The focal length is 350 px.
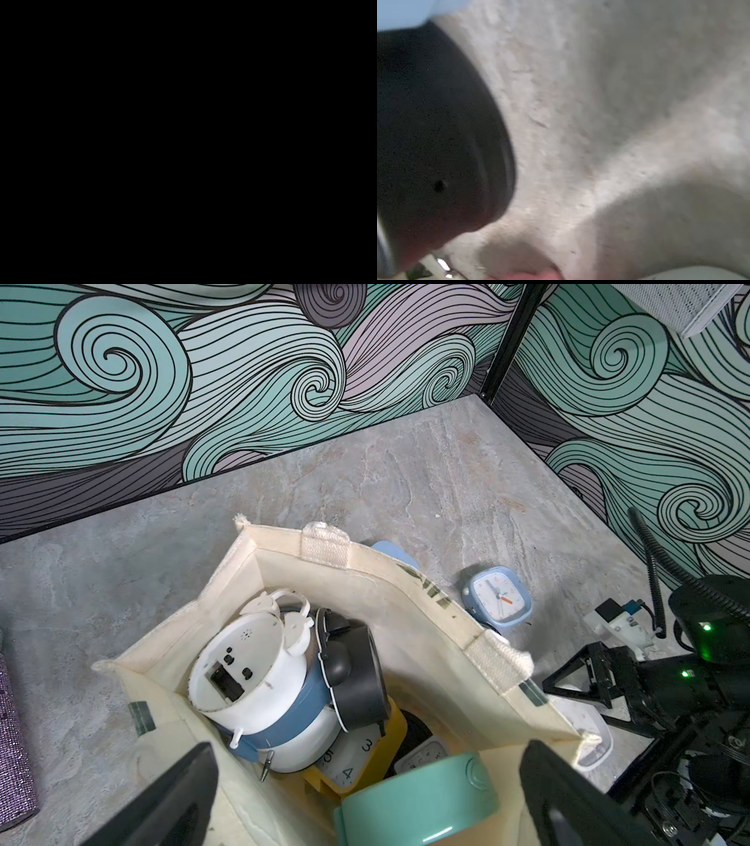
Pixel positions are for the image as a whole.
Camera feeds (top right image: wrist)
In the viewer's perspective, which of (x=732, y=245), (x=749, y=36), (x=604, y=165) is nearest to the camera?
(x=749, y=36)

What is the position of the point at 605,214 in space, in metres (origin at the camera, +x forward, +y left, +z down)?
(0.125, -0.016, 0.025)

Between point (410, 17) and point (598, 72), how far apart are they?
0.05m

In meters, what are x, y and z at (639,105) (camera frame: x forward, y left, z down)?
(0.098, -0.022, -0.009)

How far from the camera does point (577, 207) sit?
0.13 metres

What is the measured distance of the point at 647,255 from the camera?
0.384 feet

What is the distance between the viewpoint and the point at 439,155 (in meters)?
0.13

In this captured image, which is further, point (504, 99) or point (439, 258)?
point (439, 258)

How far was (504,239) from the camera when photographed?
18.3 cm

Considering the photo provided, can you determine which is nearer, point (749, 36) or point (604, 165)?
point (749, 36)

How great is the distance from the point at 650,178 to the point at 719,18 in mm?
47

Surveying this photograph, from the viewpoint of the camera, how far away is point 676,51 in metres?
0.09

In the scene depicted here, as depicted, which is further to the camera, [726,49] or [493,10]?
[493,10]

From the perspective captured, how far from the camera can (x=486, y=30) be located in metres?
0.13

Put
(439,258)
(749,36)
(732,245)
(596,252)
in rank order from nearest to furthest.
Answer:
(749,36) → (732,245) → (596,252) → (439,258)

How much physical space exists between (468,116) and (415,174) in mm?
25

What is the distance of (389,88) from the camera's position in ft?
0.42

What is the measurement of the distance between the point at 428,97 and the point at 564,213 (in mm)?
59

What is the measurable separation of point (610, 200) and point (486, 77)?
6.1 cm

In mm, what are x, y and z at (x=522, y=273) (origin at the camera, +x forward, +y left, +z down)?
(177, 18, 62)

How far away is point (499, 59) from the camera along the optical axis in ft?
0.43

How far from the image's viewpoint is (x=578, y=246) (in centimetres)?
14.3

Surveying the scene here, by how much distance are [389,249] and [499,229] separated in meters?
0.06
